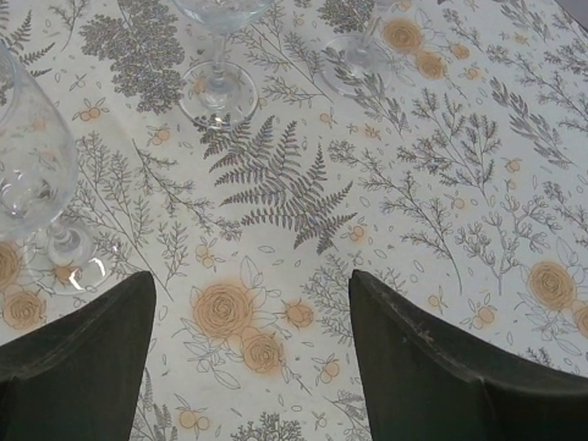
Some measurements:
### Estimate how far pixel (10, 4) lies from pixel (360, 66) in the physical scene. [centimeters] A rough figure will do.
Approx. 32 cm

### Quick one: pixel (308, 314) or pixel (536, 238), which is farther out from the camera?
Pixel (536, 238)

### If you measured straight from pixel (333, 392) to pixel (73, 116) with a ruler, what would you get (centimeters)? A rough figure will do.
Approx. 30 cm

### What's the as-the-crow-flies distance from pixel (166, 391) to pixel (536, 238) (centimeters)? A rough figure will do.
Approx. 32 cm

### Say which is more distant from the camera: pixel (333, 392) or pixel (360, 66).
Pixel (360, 66)

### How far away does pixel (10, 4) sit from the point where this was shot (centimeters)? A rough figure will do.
Approx. 41 cm

